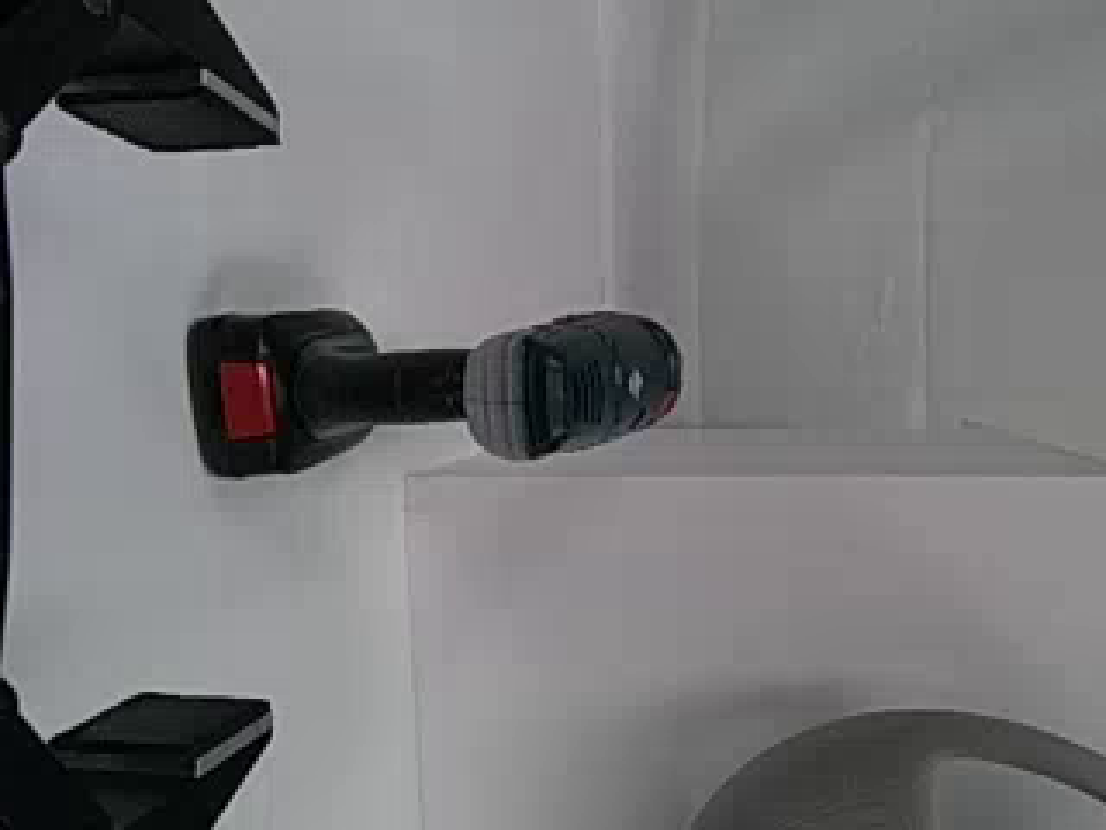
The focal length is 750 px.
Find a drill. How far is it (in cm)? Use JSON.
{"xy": [568, 385], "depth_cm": 24.3}
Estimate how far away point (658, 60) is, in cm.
97.3
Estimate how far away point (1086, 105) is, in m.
0.898
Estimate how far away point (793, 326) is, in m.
0.974
